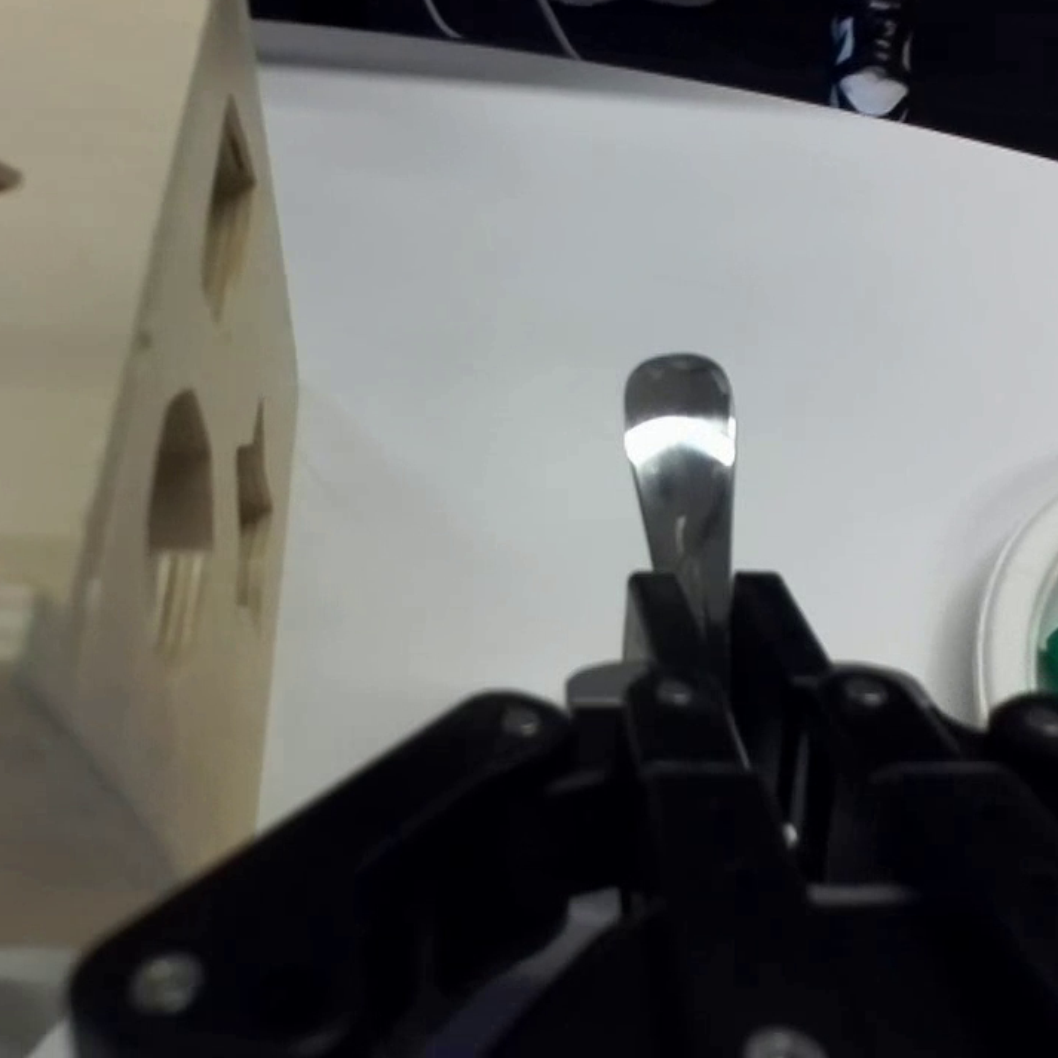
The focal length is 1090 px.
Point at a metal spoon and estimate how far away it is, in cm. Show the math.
Location: (683, 448)
Edges: (637, 492), (732, 492)
Span in pixels = 732 − 637 = 95 px
Actual span ≈ 1.6 cm
Depth = focal length × actual span / span in pixels = 1090 × 1.6 / 95 = 18.4 cm
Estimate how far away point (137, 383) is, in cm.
12.5
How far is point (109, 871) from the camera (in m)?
0.15
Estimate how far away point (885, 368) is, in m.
0.30
